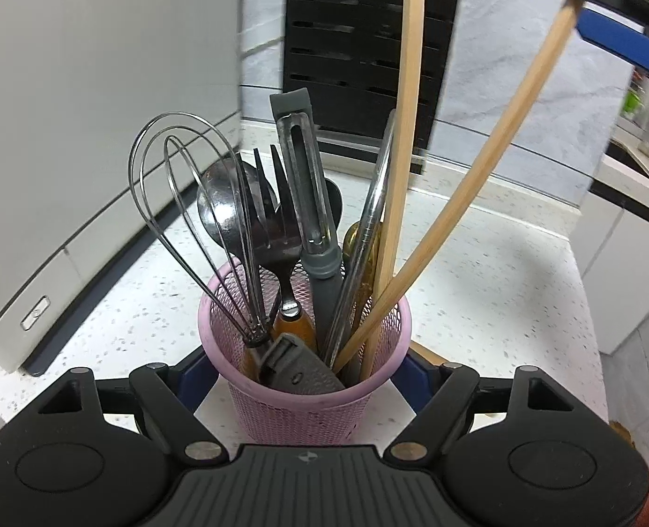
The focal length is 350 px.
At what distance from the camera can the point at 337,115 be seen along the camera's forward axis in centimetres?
24.1

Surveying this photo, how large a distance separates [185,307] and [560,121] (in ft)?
1.142

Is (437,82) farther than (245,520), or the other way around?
(437,82)

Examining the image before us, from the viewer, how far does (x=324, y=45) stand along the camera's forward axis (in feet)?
0.680

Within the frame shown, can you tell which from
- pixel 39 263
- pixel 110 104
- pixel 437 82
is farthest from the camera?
pixel 437 82

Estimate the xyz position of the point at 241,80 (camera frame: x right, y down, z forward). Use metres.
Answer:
(-0.087, -0.196, 0.326)

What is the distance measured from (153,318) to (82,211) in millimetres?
94

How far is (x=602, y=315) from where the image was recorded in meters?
0.660

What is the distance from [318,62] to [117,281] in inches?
8.12

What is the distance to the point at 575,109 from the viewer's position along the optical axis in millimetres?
237

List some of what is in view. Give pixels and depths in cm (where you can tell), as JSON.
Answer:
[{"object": "fork", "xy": [275, 234]}, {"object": "grey peeler", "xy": [306, 197]}, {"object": "pink mesh cup", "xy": [306, 375]}, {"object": "speckled white desk", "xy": [493, 291], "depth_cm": 24.0}, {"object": "wire whisk", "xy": [184, 216]}]

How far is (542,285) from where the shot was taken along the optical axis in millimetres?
255

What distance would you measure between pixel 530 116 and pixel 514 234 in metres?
0.119

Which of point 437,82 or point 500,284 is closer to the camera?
point 437,82

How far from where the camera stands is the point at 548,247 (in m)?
0.306

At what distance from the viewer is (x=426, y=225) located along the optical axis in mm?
295

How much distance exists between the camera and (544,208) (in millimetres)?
291

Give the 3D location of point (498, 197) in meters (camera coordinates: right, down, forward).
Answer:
(0.166, -0.062, 0.296)
